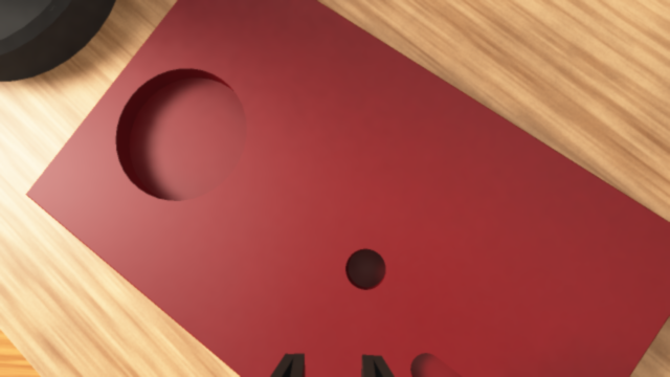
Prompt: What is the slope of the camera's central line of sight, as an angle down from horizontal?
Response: 79°

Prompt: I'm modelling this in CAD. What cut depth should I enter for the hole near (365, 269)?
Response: 11 mm

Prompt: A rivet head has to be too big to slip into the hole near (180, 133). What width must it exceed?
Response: 43 mm

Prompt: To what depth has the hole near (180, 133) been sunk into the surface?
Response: 8 mm

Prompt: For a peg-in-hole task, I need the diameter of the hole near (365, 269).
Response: 12 mm

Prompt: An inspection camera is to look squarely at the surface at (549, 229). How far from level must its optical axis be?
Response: 90°

